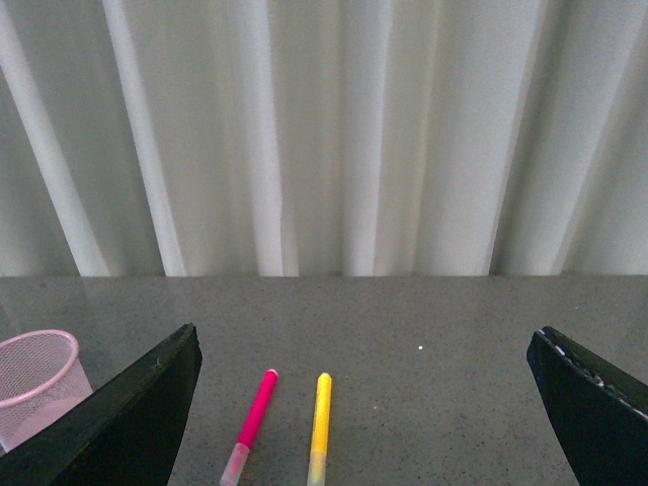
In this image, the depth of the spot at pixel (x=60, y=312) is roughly fifty-eight centimetres.
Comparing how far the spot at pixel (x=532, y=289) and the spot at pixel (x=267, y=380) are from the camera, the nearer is the spot at pixel (x=267, y=380).
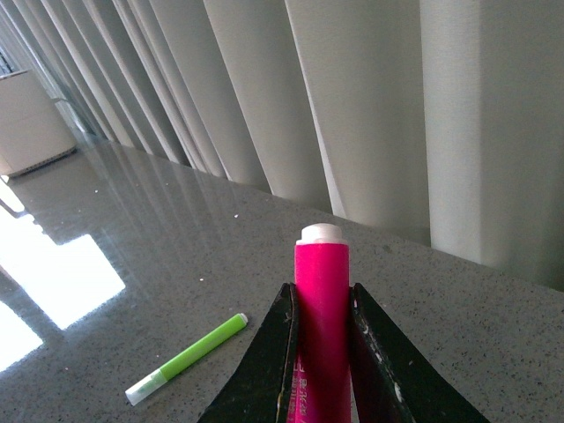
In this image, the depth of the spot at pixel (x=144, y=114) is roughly eighty-six centimetres.
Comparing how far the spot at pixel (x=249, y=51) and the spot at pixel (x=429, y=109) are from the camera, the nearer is the spot at pixel (x=429, y=109).
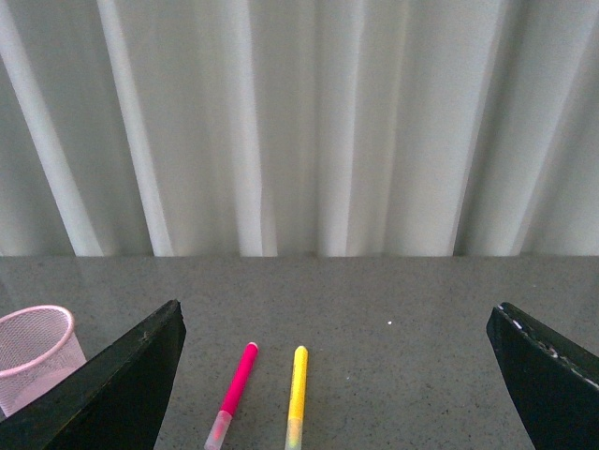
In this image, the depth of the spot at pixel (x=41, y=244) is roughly sixty-eight centimetres.
